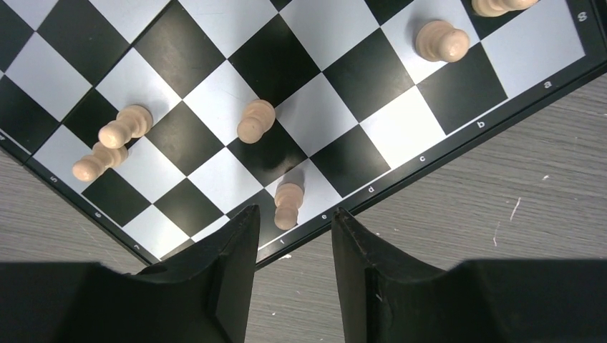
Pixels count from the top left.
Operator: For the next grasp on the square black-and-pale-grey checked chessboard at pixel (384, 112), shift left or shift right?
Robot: right
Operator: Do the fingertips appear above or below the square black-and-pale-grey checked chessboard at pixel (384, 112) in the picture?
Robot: below
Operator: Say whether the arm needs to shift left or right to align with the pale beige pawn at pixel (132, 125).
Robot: left
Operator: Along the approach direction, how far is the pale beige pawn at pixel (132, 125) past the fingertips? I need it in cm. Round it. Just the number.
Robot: 3
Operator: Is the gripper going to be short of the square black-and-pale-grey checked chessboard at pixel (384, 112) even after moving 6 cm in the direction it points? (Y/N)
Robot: N
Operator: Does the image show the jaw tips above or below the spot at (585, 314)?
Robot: above
